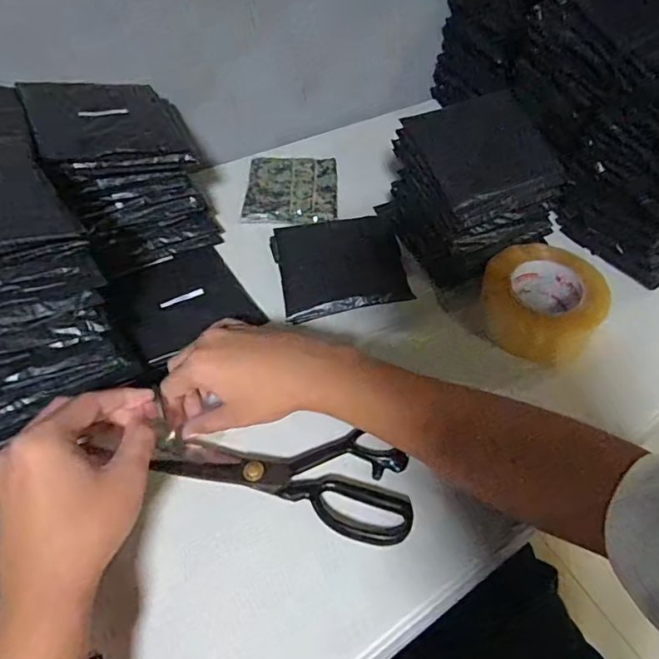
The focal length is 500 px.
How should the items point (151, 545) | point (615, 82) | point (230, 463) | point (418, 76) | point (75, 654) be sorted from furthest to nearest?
point (418, 76), point (615, 82), point (230, 463), point (151, 545), point (75, 654)

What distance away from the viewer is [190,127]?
2.194 ft

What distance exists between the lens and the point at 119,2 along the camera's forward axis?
578 millimetres

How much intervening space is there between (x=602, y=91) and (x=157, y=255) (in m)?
0.532

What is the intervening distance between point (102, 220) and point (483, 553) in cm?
48.9

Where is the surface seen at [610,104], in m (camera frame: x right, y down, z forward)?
(0.312, -0.250, 0.506)

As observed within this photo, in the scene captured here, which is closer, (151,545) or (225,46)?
(151,545)

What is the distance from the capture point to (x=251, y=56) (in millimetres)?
653

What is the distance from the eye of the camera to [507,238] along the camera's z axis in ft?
1.719

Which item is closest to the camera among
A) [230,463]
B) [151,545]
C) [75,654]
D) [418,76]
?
[75,654]

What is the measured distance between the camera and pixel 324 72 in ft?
2.391

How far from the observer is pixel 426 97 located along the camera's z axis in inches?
31.89

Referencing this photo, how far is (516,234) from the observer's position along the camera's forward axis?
52.3cm

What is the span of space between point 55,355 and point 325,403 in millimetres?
225

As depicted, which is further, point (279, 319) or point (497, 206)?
point (279, 319)

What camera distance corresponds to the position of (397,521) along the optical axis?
410 mm

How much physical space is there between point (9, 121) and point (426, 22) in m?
0.581

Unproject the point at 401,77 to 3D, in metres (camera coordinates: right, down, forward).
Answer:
(0.120, -0.408, 0.782)

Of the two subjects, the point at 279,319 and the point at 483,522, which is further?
the point at 279,319

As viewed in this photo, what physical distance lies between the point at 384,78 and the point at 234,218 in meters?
0.352

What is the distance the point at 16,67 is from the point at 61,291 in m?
0.300

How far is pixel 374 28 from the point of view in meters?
0.727

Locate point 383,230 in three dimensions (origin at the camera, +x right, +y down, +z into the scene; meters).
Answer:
(0.068, -0.120, 0.590)
